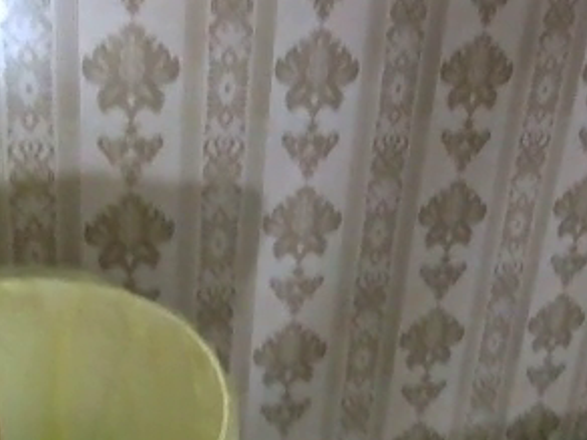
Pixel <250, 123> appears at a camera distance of 620 millimeters.
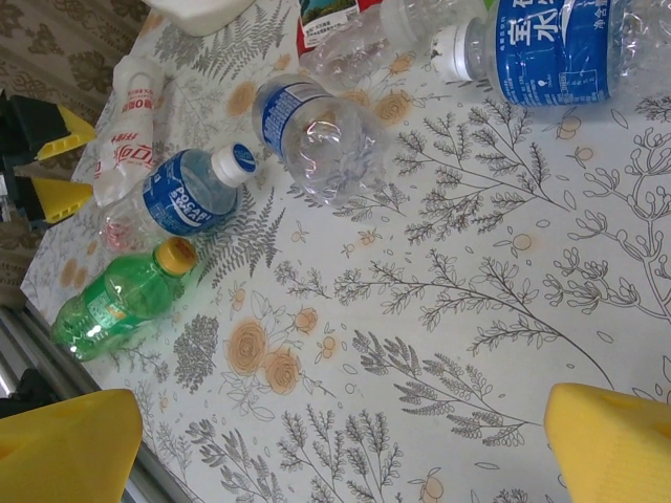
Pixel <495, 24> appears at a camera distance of 193 millimeters.
